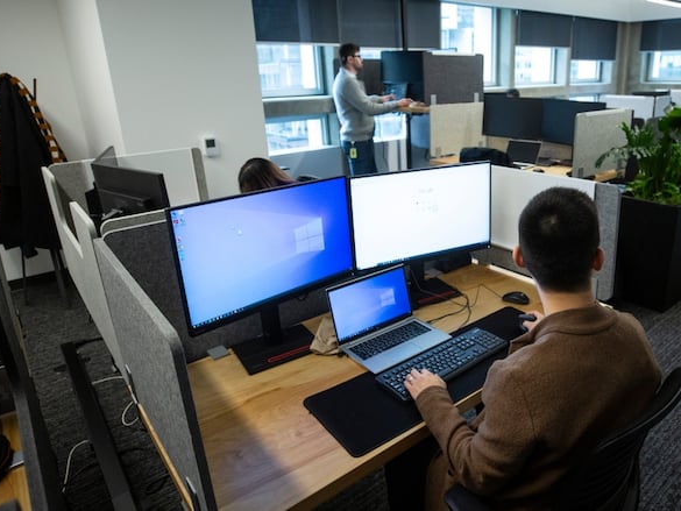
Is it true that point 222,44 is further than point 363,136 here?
No

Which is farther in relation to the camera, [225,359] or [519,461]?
[225,359]

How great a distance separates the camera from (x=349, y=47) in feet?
13.0

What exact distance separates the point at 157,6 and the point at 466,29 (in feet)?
12.6

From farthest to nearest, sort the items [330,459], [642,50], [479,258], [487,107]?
[642,50] → [487,107] → [479,258] → [330,459]

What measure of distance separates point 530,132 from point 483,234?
8.61 feet

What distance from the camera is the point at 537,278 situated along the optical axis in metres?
0.93

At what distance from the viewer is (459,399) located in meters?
1.10

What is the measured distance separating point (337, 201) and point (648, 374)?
0.84m

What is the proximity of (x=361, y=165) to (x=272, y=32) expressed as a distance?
50.0 inches

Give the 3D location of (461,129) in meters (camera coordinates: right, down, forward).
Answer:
(1.00, -1.03, 4.09)

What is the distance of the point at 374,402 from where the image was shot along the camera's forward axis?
3.69 ft

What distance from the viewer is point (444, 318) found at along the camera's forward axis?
1.48 metres

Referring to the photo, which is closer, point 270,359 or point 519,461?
point 519,461

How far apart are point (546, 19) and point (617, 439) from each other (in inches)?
258

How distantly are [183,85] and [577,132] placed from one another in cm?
251

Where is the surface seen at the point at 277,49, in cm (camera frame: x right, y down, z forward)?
(-53, -176, 438)

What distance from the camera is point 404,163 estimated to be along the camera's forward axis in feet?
16.4

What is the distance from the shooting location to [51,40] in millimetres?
3627

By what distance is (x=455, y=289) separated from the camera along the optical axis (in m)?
1.66

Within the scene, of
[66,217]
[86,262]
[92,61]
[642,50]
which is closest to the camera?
[86,262]

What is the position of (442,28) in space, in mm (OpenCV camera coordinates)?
(1084, -2395, 5258)

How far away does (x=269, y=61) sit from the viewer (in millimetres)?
4383
